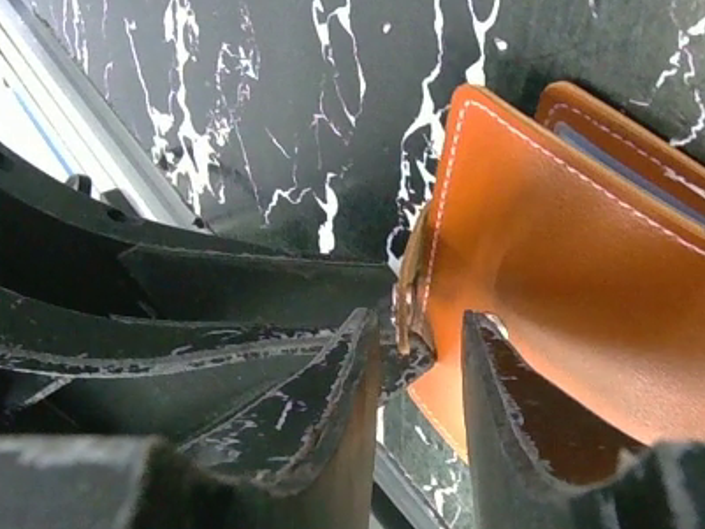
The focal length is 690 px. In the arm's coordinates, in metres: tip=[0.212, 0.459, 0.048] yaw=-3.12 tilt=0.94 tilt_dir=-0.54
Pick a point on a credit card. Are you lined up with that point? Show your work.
Credit card: at (658, 194)
Going straight down, the gripper lands at: (475, 304)
Error right in the image ≈ 0.036 m
Error up in the image ≈ 0.034 m
Image right, in the arm's axes = (cos(yaw), sin(yaw)) = (cos(-3.12), sin(-3.12)) = (-1.000, -0.022)
Image up, in the arm's axes = (-sin(yaw), cos(yaw)) = (0.022, -1.000)
Move = error right × image right + error up × image up = 0.036 × (-1.000, -0.022) + 0.034 × (0.022, -1.000) = (-0.035, -0.035) m
Target = tip + move = (0.212, 0.459) + (-0.035, -0.035) = (0.177, 0.424) m
Distance to move = √((-0.035)² + (-0.035)²) = 0.049 m
Lined up (within 0.02 m)? 0.049 ≥ 0.02, so no
